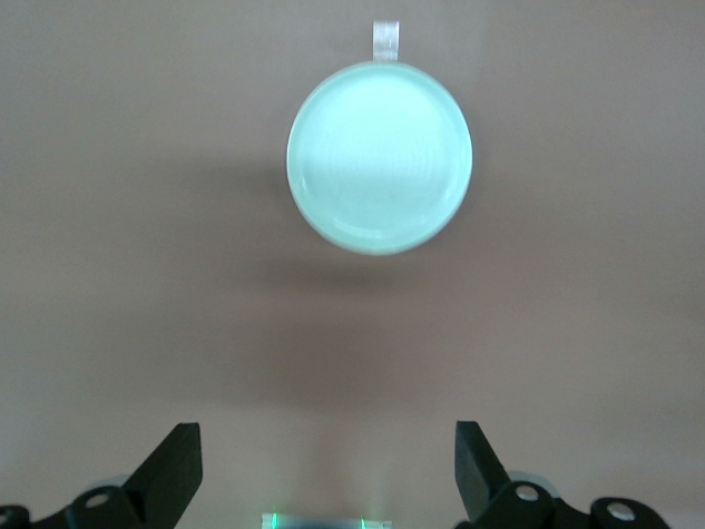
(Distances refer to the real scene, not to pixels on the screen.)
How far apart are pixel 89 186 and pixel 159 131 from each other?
3.81 inches

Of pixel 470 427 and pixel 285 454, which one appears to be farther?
pixel 285 454

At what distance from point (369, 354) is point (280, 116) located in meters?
0.290

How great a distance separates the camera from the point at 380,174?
449 millimetres

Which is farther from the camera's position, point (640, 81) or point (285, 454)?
point (285, 454)

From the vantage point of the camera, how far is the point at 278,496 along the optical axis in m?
0.608

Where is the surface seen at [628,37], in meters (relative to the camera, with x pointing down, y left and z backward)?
(-0.217, -0.264, -0.409)

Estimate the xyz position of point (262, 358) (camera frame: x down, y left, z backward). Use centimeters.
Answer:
(11.4, 11.0, -52.5)

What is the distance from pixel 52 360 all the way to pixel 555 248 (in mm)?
607

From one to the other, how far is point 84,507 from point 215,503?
23.61 inches

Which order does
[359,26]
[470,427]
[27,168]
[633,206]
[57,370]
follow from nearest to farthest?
1. [470,427]
2. [359,26]
3. [27,168]
4. [633,206]
5. [57,370]

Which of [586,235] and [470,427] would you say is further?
[586,235]

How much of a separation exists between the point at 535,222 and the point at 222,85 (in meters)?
0.354

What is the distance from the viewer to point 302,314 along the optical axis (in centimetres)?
50.5

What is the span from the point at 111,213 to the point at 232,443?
329 mm

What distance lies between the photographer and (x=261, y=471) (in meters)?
0.591

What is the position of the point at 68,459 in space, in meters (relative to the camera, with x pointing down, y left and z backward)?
(0.262, 0.381, -0.574)

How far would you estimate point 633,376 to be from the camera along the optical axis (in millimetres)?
550

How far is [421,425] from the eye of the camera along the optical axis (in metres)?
0.569

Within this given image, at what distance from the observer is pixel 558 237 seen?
47.9cm

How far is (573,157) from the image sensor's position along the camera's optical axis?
448 mm

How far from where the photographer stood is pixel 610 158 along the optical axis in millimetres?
450

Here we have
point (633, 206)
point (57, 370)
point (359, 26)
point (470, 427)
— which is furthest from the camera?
point (57, 370)
